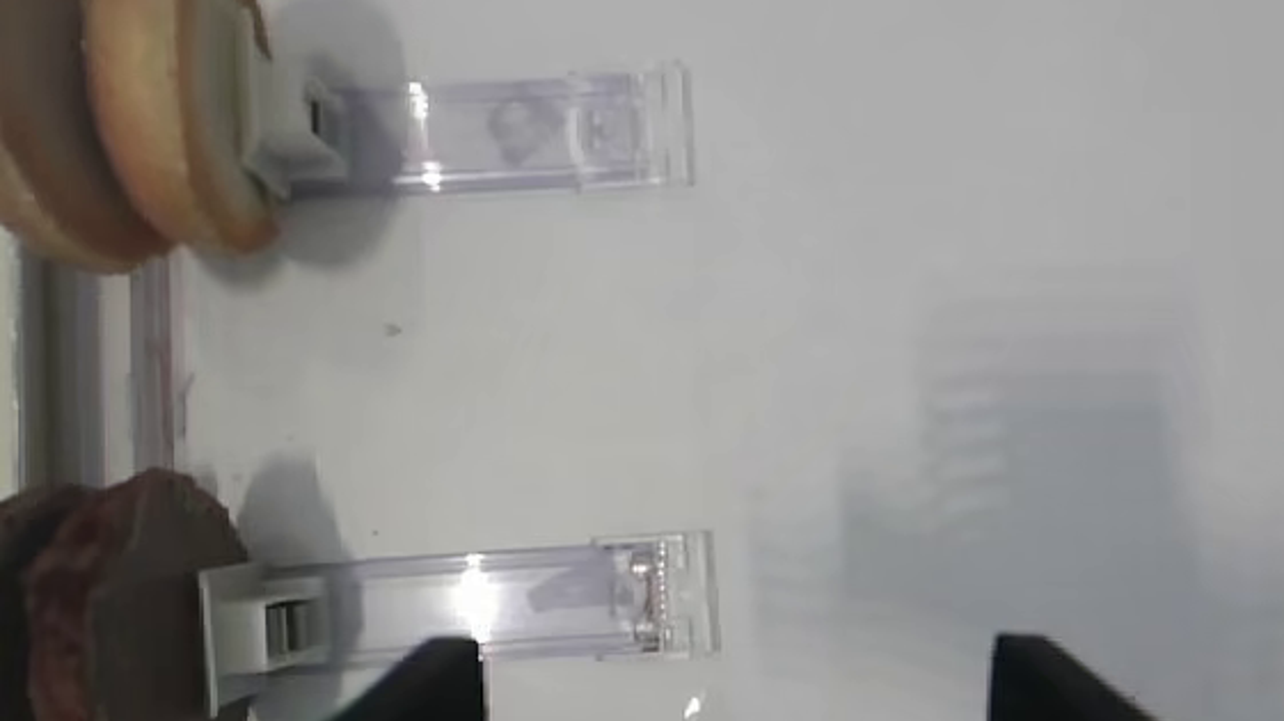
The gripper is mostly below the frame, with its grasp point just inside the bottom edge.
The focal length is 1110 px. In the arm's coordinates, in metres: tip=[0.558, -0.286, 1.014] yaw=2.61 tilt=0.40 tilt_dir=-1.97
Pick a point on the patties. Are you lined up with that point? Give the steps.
Patties: pixel (115, 653)
Spot straight below the gripper: (767, 570)
Gap right in the image ≈ -0.154 m
Gap up in the image ≈ -0.016 m
Image right, in the arm's axes = (cos(yaw), sin(yaw)) = (cos(2.61), sin(2.61)) = (-0.862, 0.507)
Image up, in the arm's axes = (-sin(yaw), cos(yaw)) = (-0.507, -0.862)
Move = gap right × image right + gap up × image up = -0.154 × (-0.862, 0.507) + (-0.016) × (-0.507, -0.862) = (0.141, -0.064) m
Goal = tip + move = (0.558, -0.286) + (0.141, -0.064) = (0.699, -0.350) m
Distance to move = √(0.141² + (-0.064)²) = 0.155 m
Lined up (within 0.02 m)? 0.155 ≥ 0.02, so no
